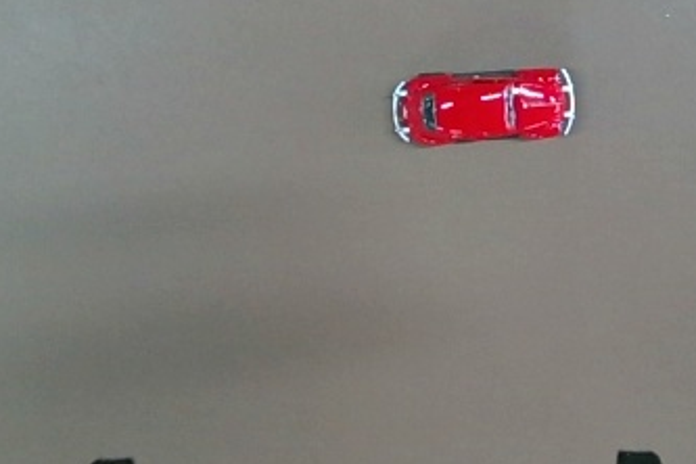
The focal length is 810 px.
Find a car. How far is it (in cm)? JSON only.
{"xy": [437, 107], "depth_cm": 51.3}
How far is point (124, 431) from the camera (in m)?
0.582
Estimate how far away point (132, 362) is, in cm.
57.3
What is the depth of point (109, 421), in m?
0.581
